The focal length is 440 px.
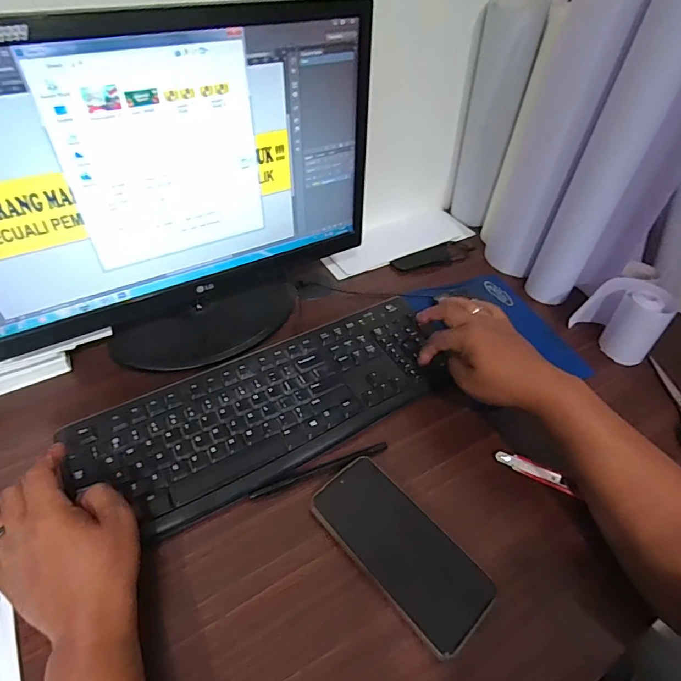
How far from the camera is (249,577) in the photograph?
0.381 meters

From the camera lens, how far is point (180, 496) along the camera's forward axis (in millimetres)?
406

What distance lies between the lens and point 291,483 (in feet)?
1.427

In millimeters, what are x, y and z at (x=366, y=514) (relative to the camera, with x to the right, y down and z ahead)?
(23, 155, 395)

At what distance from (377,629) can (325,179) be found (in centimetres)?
45.0

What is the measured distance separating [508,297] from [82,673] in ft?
2.018

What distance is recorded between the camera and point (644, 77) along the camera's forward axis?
0.460 metres

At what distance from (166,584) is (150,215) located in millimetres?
336

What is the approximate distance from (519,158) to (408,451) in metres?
0.447

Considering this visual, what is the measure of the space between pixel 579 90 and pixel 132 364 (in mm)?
631

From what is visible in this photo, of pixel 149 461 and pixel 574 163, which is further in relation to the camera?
pixel 574 163

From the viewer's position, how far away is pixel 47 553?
31.1 centimetres

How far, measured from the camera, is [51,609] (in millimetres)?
306

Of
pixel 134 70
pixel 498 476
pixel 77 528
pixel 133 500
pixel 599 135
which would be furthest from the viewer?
pixel 599 135

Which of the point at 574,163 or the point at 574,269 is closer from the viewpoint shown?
the point at 574,163

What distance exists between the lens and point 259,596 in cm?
37.1

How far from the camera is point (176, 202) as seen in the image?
43.6 centimetres

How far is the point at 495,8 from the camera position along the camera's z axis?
577 mm

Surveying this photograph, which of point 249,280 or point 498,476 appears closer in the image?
point 498,476

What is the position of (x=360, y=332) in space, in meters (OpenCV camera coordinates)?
(0.026, -0.011, 0.560)

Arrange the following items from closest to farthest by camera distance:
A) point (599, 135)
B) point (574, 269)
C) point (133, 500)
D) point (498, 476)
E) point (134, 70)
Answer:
1. point (134, 70)
2. point (133, 500)
3. point (498, 476)
4. point (599, 135)
5. point (574, 269)

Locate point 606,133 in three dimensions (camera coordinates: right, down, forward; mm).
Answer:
(309, -241, 511)

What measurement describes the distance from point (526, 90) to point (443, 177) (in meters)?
0.191
